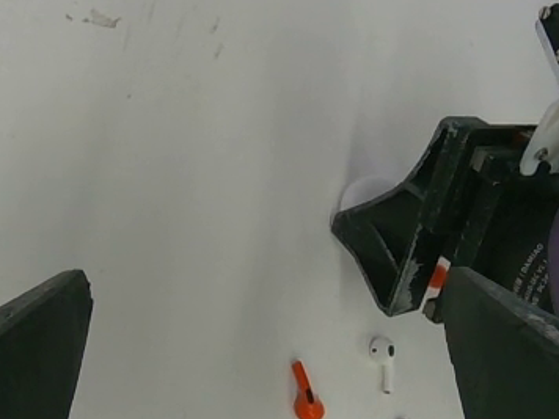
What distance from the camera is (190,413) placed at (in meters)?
0.300

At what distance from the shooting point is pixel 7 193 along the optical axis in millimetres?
282

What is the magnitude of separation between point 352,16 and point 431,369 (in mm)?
234

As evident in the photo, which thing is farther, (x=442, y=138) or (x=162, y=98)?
(x=162, y=98)

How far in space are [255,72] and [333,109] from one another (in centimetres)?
5.6

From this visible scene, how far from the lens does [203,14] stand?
0.354 m

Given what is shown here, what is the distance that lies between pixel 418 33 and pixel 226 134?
0.587 feet

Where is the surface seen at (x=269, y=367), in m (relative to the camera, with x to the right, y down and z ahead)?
(-0.005, 0.084, 0.324)

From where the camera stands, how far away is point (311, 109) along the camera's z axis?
0.376m

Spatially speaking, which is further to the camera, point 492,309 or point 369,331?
point 369,331

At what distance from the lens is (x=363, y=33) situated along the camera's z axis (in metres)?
0.411

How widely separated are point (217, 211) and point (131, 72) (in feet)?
0.285

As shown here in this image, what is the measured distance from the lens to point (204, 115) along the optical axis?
1.115 ft

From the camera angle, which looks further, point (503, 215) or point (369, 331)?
point (369, 331)

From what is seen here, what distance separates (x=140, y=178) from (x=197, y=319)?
7.8cm

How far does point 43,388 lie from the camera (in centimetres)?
11.8

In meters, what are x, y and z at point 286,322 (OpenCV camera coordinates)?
(0.004, 0.062, 0.336)

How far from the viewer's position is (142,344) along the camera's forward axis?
11.64 inches

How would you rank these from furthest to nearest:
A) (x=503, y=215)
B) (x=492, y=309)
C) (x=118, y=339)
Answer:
(x=118, y=339), (x=503, y=215), (x=492, y=309)

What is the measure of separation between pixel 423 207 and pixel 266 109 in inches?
5.07

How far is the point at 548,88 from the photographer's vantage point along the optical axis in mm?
494

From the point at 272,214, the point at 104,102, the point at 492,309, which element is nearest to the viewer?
the point at 492,309

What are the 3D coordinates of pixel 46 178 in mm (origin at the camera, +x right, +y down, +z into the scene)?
(-112, -15, 292)
